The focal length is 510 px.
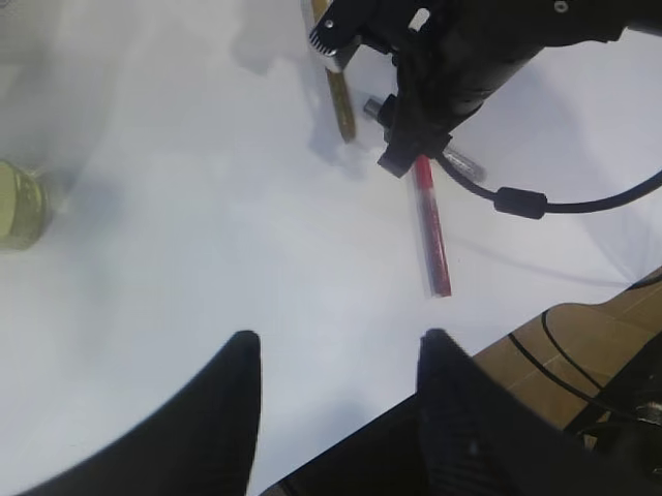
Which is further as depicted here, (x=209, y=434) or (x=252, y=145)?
(x=252, y=145)

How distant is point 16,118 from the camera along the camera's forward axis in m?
0.388

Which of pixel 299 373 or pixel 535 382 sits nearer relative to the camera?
pixel 299 373

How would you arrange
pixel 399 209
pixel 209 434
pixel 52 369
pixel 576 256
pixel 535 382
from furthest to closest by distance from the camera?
pixel 535 382, pixel 576 256, pixel 399 209, pixel 52 369, pixel 209 434

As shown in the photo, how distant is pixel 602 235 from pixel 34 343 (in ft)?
1.657

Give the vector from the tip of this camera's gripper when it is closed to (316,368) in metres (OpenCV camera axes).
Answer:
(-0.015, 0.083, 0.305)

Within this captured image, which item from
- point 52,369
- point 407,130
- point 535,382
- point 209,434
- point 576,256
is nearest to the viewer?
point 209,434

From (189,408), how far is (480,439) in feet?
0.151

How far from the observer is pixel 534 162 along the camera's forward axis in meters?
0.490

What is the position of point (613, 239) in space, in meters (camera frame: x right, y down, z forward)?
(0.278, 0.008, 0.504)

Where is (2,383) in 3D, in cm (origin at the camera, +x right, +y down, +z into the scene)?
(-23.8, 11.1, 37.1)

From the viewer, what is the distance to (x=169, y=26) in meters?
0.420

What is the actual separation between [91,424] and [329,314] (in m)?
0.198

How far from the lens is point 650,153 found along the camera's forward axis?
0.523 m

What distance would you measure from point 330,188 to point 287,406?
185 mm

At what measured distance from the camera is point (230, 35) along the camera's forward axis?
1.415 ft

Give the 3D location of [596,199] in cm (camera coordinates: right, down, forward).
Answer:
(26.0, -3.1, 50.3)

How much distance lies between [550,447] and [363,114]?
403mm

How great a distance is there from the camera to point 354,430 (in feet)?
1.410

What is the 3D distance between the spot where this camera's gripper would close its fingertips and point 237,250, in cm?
30.8

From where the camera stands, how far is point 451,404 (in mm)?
93

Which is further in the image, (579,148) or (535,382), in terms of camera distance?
(535,382)

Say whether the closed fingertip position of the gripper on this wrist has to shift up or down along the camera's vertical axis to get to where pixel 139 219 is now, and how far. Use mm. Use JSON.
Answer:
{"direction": "up", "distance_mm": 41}

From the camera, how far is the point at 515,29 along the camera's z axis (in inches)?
9.23

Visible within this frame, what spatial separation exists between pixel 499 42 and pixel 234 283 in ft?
0.879

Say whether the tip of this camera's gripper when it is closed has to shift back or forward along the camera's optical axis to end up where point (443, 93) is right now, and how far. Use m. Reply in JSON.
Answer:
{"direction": "forward", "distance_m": 0.177}

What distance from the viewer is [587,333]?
4.348 ft
